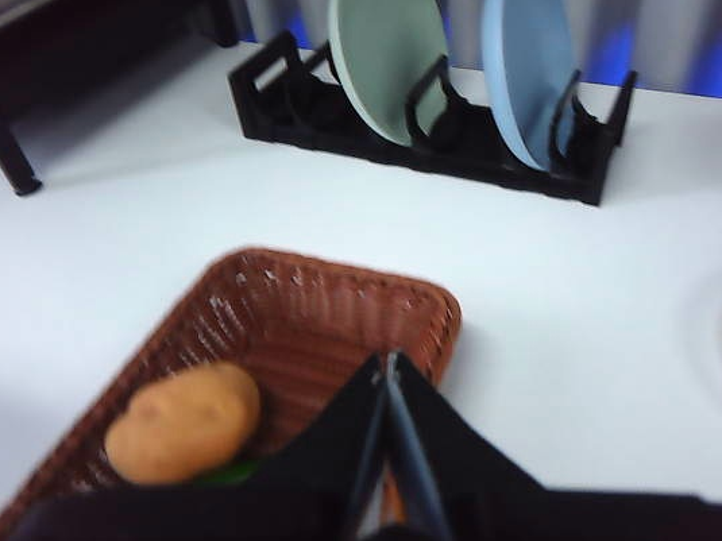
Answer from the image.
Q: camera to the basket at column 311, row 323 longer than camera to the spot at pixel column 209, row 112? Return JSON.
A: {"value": false}
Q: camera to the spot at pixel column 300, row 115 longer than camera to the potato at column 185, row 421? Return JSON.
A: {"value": true}
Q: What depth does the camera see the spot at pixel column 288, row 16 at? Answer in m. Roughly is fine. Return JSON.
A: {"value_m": 0.87}
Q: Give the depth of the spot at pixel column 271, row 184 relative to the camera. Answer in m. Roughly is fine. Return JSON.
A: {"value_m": 0.65}
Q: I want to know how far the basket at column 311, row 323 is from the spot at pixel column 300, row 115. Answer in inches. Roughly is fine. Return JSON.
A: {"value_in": 12}
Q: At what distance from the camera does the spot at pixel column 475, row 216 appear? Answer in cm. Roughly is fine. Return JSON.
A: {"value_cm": 57}
